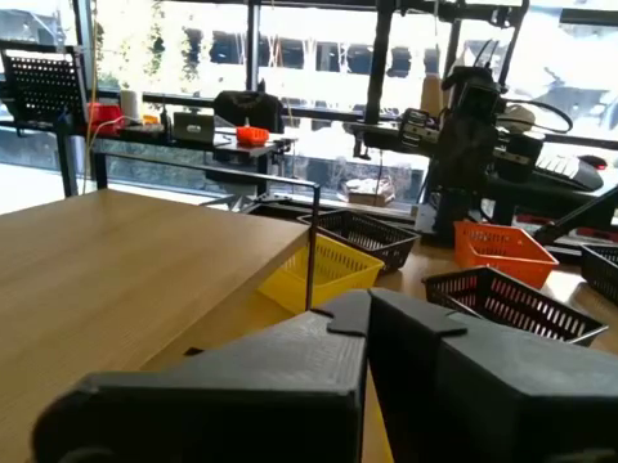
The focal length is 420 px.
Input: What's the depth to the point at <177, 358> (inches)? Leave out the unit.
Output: 7.2
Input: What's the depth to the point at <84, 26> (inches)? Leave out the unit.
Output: 114.2
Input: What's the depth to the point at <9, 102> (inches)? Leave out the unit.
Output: 83.2
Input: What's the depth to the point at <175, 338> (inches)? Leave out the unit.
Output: 7.1
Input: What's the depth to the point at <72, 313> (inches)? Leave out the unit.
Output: 7.5
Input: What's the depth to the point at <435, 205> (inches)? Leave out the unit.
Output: 31.6
